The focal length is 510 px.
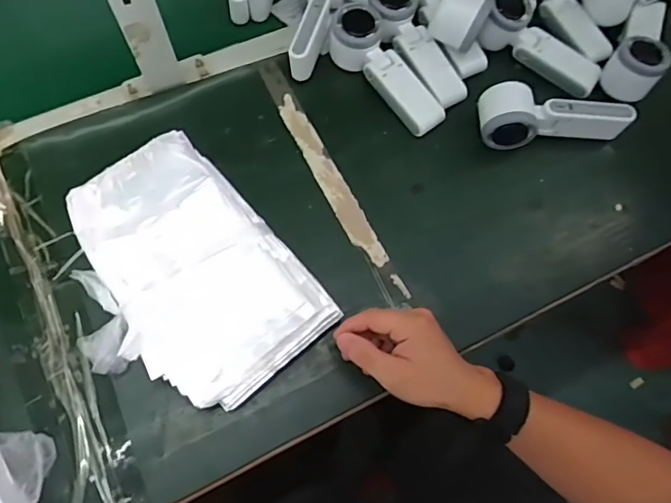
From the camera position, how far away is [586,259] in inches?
21.24

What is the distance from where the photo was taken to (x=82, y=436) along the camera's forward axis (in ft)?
1.49

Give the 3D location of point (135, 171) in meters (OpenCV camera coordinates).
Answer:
(-0.199, -0.079, 0.506)

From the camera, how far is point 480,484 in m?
0.57

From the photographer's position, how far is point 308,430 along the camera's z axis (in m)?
0.47

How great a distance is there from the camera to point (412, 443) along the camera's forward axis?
1.962 feet

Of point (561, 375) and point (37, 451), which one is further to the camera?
point (561, 375)

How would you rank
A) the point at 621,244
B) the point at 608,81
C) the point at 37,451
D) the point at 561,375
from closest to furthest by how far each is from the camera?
the point at 37,451, the point at 621,244, the point at 608,81, the point at 561,375

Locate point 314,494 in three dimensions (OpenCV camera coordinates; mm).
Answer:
(-26, 301, 632)

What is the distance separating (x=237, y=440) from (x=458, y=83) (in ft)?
1.47

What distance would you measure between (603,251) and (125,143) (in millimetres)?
527

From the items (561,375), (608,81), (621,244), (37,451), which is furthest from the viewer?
(561,375)

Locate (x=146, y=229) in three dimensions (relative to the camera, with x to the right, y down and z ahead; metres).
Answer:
(-0.177, -0.020, 0.477)

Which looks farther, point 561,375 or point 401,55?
point 561,375

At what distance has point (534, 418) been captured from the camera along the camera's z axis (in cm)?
44.3

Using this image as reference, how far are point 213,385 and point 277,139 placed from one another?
0.913 ft

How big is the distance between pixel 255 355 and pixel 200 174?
0.608 feet

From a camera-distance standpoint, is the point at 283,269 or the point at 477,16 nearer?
the point at 283,269

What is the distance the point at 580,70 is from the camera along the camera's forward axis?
23.24 inches

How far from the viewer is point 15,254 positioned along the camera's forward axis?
51.2 cm

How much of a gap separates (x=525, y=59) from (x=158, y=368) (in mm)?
527

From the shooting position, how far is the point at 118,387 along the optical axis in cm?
46.8

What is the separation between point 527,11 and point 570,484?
501mm
